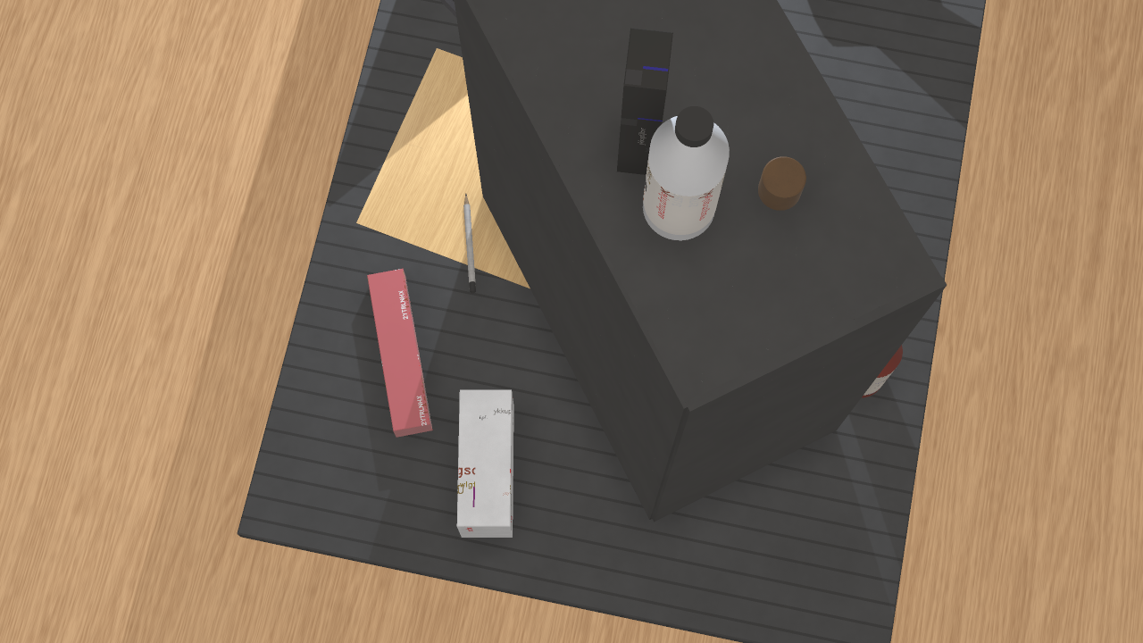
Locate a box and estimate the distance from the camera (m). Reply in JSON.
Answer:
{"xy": [399, 353], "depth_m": 1.968}

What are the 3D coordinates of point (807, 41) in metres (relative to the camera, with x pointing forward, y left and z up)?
(2.130, -0.320, 0.379)

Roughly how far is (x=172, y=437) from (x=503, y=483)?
3.551ft

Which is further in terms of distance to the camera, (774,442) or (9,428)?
(9,428)

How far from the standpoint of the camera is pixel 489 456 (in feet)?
6.167

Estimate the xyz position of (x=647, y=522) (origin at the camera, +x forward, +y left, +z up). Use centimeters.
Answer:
(194.6, -9.4, -24.9)

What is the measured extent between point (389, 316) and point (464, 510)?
279 millimetres

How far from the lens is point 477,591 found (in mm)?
2684

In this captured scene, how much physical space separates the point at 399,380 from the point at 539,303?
0.204 metres

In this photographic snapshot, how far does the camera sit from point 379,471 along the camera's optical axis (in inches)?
77.29

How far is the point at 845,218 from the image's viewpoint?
1418mm

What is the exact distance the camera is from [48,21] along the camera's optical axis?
2985 mm

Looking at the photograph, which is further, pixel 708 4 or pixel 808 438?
pixel 808 438

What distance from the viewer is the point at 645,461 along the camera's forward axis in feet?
5.732

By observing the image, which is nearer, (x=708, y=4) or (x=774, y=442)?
(x=708, y=4)

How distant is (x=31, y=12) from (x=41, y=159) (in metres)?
0.305

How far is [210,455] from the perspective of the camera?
9.021ft

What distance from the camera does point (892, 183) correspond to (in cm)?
207.3
